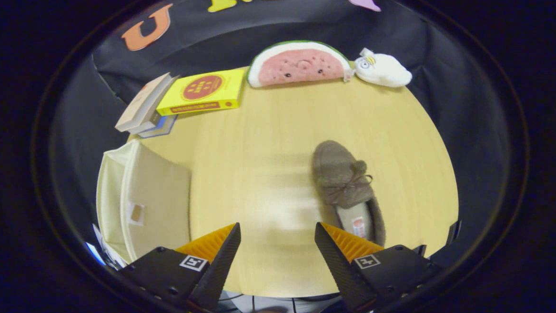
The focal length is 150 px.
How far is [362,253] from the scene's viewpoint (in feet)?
0.24

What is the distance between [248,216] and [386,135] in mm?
368

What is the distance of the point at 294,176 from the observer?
28.1 centimetres

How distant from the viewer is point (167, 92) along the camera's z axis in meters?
0.37

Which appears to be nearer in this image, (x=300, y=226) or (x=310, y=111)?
(x=300, y=226)

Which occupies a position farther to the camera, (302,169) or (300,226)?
(302,169)

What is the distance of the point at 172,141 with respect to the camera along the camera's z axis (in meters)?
0.35

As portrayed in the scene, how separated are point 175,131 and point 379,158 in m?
0.53

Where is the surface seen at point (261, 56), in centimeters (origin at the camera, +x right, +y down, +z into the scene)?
(-4.5, -30.4, 32.3)

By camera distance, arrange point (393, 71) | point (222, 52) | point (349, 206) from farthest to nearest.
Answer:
point (222, 52) > point (393, 71) > point (349, 206)

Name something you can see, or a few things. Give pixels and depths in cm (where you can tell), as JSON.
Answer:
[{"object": "cream storage box", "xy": [144, 201]}, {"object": "watermelon plush", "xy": [298, 64], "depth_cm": 32.9}, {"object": "white plush toy", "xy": [383, 70], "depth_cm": 30.0}, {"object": "yellow box", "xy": [203, 92], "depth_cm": 36.5}, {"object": "round wooden table", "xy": [267, 141], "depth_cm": 32.2}]

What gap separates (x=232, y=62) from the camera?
0.55m

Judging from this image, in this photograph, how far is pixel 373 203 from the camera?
185mm

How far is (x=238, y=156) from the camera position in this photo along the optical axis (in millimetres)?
311

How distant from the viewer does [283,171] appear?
0.943 feet

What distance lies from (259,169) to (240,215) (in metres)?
0.11

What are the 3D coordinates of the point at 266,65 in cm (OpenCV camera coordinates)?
(-3.2, -27.3, 33.3)

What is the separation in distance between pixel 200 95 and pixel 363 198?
1.508ft
